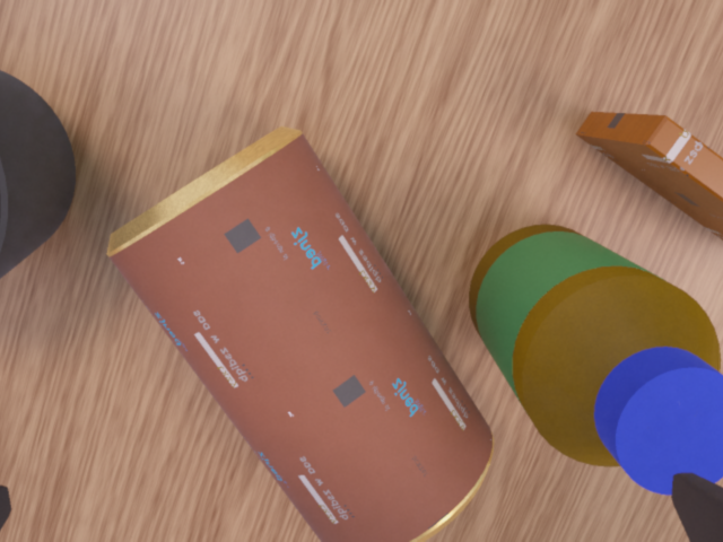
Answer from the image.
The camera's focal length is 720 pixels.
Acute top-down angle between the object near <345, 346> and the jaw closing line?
~60 deg

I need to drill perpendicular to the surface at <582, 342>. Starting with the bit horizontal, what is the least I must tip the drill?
~32 deg

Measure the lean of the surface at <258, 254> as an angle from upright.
~74 deg

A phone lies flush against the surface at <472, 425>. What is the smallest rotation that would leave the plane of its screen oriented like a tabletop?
~66 deg

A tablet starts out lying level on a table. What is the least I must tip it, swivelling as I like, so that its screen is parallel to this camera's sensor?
~14 deg

